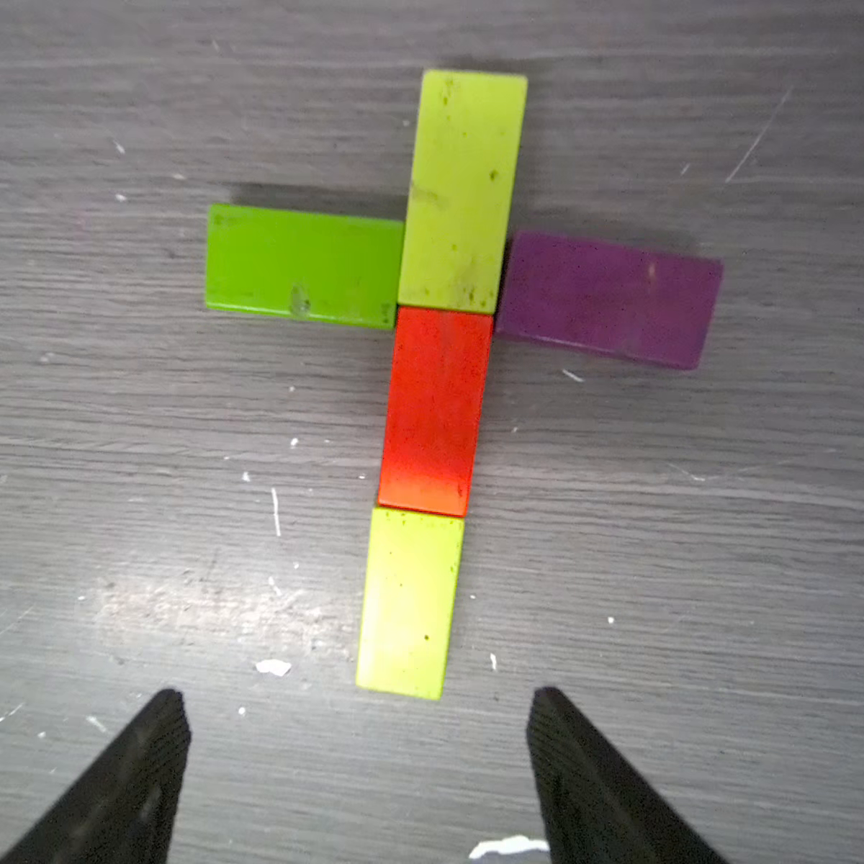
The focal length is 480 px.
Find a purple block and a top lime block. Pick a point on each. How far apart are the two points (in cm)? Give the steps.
Purple block: at (600, 298), depth: about 13.9 cm
Top lime block: at (470, 103), depth: about 13.5 cm
Offset in the image plane: about 6.3 cm
Depth offset = 13.9 - 13.5 = 0.4 cm
Distance = sqrt(offset in the image plane^2 + depth offset^2) = sqrt(6.3^2 + 0.4^2) = 6.3 cm
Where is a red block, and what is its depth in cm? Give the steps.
Pixel: (441, 340)
Opposite edges: (388, 404), (479, 417)
Size in pixels = sqrt((479 - 388)^2 + (417 - 404)^2) = 92 px
Actual size: about 2.8 cm
Depth = focal length * actual size / size in pixels = 480 * 2.8 / 92 = 14.6 cm
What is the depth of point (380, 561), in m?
0.156
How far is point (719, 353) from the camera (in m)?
0.148
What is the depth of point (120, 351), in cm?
16.9
